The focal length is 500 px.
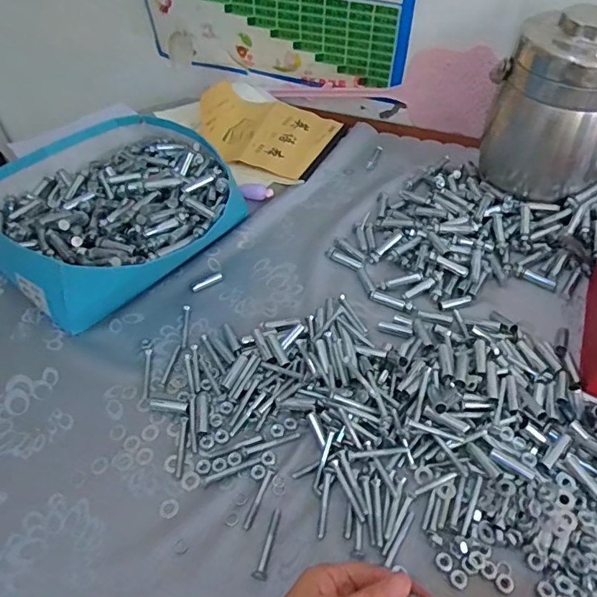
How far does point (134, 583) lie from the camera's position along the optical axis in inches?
15.63

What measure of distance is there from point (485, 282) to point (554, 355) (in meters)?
0.124

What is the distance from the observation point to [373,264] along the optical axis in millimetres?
621

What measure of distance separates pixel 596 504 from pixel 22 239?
0.629 m

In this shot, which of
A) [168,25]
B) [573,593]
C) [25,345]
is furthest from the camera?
[168,25]

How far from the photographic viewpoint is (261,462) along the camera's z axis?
45.5cm

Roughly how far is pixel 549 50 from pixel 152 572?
664mm

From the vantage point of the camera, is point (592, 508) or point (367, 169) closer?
point (592, 508)

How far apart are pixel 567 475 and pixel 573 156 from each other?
0.396 meters

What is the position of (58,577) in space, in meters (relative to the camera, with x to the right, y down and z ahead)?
(-0.189, 0.220, 0.398)

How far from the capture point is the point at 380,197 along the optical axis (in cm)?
70.8

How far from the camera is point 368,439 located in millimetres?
458

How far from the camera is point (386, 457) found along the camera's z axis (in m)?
0.445

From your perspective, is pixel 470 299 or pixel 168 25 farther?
pixel 168 25

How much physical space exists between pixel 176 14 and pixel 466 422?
31.68 inches

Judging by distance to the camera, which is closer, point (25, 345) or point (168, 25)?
point (25, 345)

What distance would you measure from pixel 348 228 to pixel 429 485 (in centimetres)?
35.0

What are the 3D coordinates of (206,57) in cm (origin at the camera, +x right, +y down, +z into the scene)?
(-16.5, -43.4, 90.4)

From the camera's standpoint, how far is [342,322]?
1.812 ft

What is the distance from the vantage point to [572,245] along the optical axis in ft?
2.005

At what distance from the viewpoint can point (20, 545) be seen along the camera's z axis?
414 mm

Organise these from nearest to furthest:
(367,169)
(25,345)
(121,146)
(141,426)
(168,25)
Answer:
(141,426) < (25,345) < (121,146) < (367,169) < (168,25)

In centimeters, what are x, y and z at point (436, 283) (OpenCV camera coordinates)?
(16.4, -1.8, 58.4)
